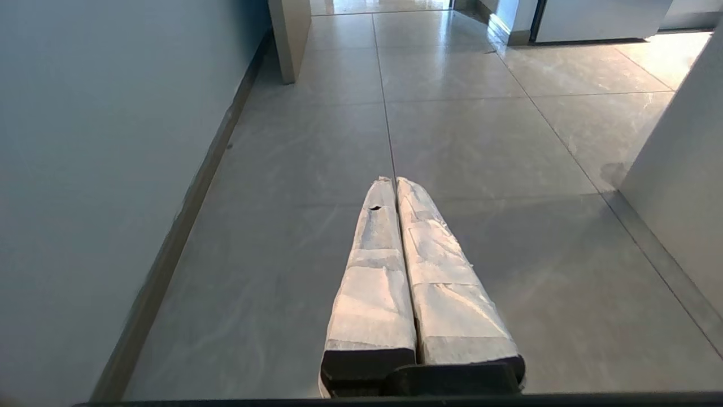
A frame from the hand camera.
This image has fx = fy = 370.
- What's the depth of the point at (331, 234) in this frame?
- The distance from the camera to the point at (331, 234) comes out to 104.1 cm.
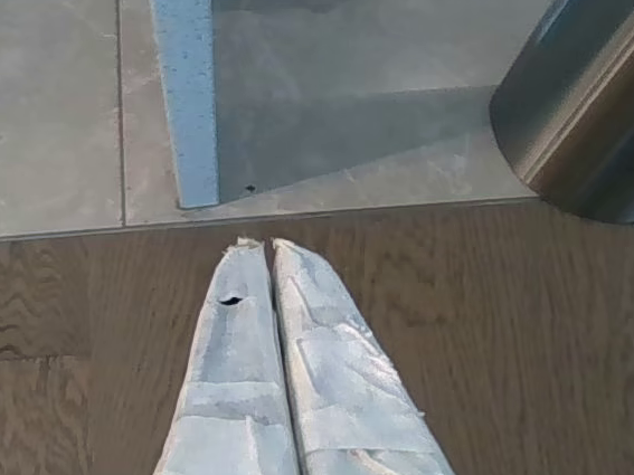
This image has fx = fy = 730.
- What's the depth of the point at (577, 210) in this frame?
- The distance from the camera to the point at (577, 210) comes out to 82.9 cm.
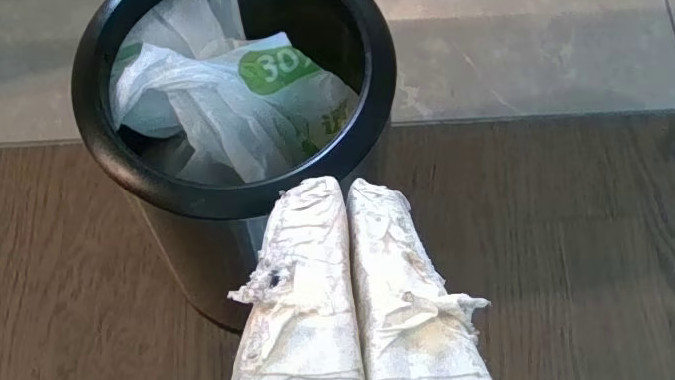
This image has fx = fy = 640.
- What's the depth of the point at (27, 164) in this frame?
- The distance from the camera to the point at (27, 164) comes out to 75.4 cm.
